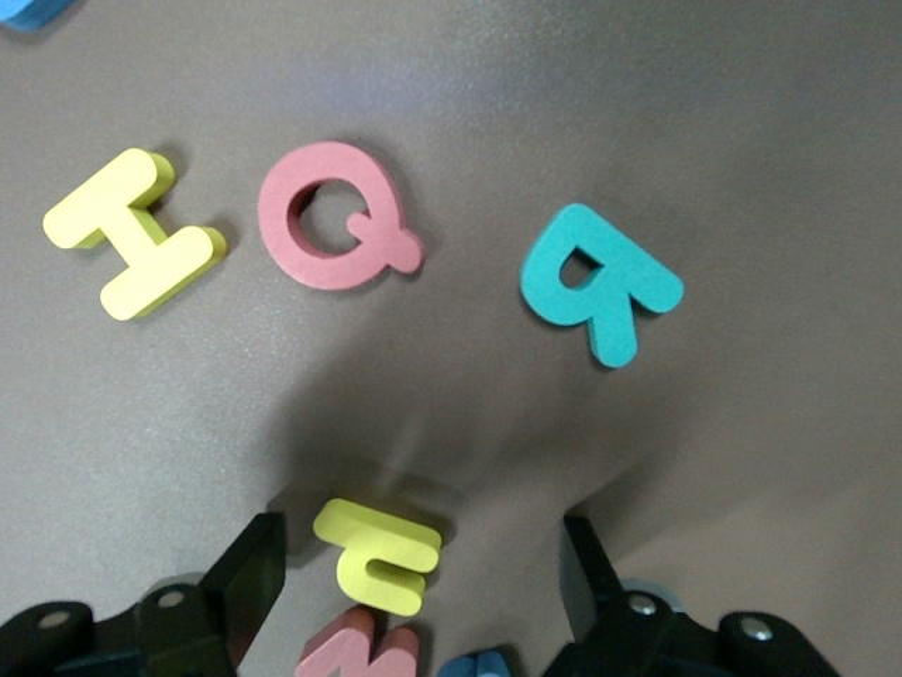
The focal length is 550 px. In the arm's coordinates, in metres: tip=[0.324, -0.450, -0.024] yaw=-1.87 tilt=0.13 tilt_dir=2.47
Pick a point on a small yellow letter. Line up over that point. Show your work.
Small yellow letter: at (107, 208)
Going straight down, the gripper lands at: (421, 551)
Offset right in the image: about -0.066 m
Offset up in the image: about 0.101 m
Image right, in the arm's axes = (cos(yaw), sin(yaw)) = (cos(-1.87), sin(-1.87)) = (-0.295, -0.956)
Image up, in the arm's axes = (-sin(yaw), cos(yaw)) = (0.956, -0.295)
Move = offset right * image right + offset up * image up = -0.066 * (-0.295, -0.956) + 0.101 * (0.956, -0.295) = (0.116, 0.033) m
New position = tip + move = (0.324, -0.450) + (0.116, 0.033) = (0.440, -0.417) m
Distance to move = sqrt(0.116^2 + 0.033^2) = 0.121 m
Lined up before the move (within 0.02 m)? 0.121 >= 0.02, so no
